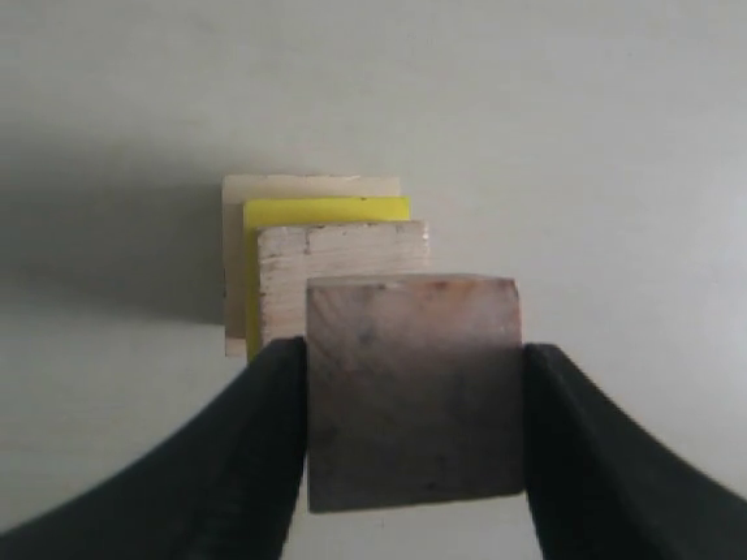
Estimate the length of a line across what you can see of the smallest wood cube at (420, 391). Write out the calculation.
True size ~ 3.7 cm
Endpoints: (309, 393), (521, 391)
Size in pixels = sqrt((521 - 309)**2 + (393 - 391)**2) = 212 px
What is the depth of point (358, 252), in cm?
18.2
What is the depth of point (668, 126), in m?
0.43
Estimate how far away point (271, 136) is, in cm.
36.1
